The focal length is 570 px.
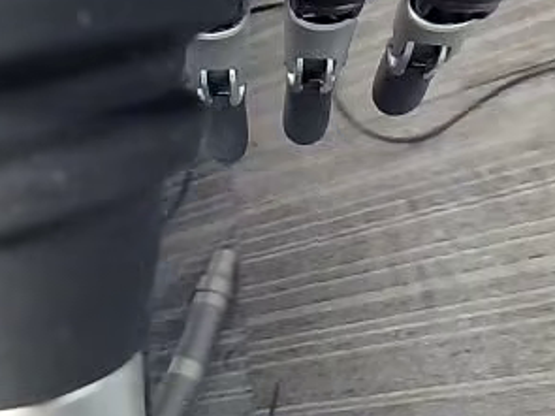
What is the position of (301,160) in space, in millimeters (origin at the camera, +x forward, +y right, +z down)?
(798, 31, -62)

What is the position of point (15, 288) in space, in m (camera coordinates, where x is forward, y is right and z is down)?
(0.050, -0.024, 0.008)

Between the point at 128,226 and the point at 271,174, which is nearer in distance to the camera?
the point at 128,226

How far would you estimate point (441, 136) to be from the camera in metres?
0.750

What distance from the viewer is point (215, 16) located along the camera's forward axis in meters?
0.067

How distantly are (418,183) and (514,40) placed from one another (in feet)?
0.718

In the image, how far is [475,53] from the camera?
31.06 inches

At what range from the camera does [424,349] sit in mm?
643

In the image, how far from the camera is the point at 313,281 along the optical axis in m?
0.715

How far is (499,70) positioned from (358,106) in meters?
0.168

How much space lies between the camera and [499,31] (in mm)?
793

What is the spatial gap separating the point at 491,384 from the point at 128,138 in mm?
629

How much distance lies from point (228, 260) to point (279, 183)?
0.420 feet

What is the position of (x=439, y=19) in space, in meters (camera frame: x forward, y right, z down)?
(0.144, 0.036, -0.043)

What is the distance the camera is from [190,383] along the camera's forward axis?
0.688 m

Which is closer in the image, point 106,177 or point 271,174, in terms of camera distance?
point 106,177

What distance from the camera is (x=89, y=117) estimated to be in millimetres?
51

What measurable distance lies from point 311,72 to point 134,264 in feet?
0.414

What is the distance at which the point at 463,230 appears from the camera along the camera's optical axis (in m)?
0.688

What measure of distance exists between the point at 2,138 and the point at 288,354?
663 mm
